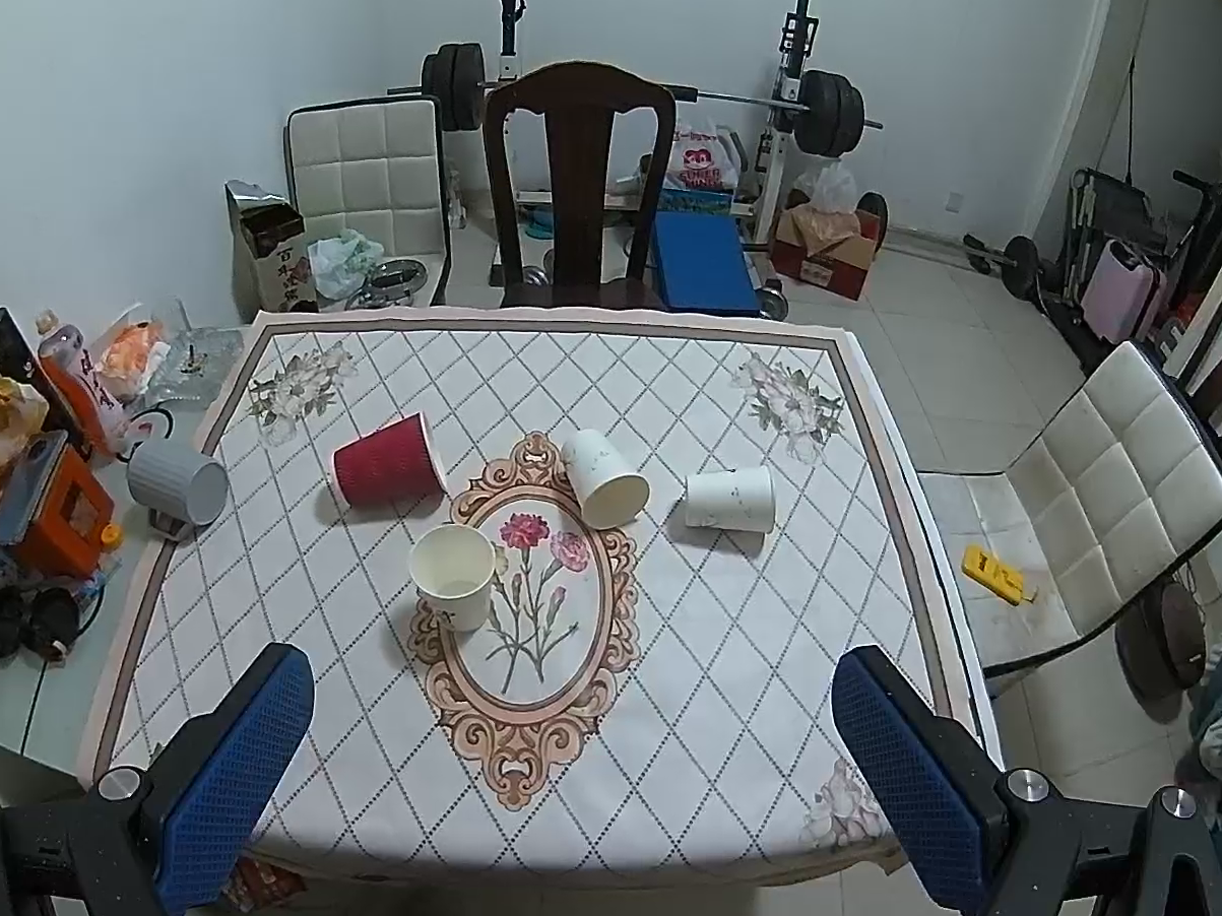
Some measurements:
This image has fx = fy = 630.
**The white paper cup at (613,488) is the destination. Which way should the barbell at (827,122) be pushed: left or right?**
left

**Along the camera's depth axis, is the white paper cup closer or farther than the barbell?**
closer

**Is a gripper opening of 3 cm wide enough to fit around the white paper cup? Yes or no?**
no

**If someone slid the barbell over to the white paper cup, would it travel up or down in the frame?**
down

